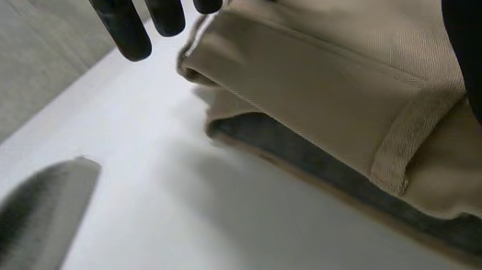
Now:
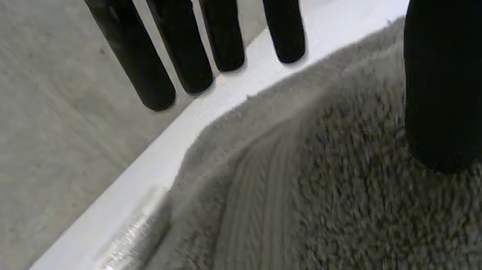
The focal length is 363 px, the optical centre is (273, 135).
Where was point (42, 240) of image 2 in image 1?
[2, 129]
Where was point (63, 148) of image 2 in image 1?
[21, 45]
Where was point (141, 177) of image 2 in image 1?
[92, 87]
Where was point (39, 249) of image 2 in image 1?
out of view
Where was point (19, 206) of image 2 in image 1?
out of view
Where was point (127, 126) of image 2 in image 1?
[89, 29]
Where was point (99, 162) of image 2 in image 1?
[59, 62]
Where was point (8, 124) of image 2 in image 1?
out of view
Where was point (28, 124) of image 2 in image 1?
out of view
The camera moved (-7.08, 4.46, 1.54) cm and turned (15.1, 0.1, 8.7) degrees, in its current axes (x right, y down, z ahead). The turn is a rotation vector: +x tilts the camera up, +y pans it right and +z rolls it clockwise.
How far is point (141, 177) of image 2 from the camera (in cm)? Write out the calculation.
Match in image 1: (92, 87)
Lens distortion: small
Without the rotation = (92, 87) rotated by (-15.1, -0.1, -8.7) degrees = (91, 211)
Shift in x = 91 − 141 = -50 px
Pixels from centre = 91 − 273 = -182 px
Depth = (focal length × move right − pixels from centre × move ahead) ÷ shift = (363 × (-7.08) − (-182) × 1.54) ÷ (-50) = (-2570.04 − (-280.28)) ÷ (-50) = -2289.76 ÷ (-50) = 45.8 cm
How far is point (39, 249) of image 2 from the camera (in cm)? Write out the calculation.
Match in image 1: out of view, so can't triangulate
Depth by eye ≈ 47.0 cm
